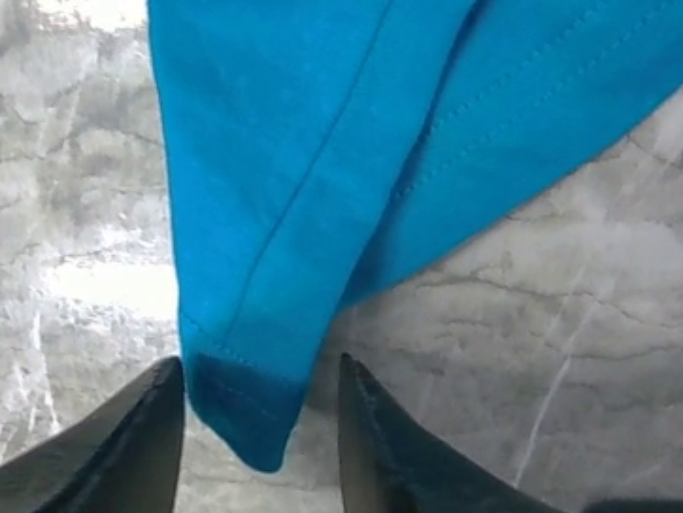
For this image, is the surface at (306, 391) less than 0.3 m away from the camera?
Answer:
Yes
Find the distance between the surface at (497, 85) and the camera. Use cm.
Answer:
13.0 cm
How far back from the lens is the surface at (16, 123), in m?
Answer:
0.165 m
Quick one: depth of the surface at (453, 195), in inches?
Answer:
5.4 in
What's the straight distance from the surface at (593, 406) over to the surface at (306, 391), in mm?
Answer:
56 mm
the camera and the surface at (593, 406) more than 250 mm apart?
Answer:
No
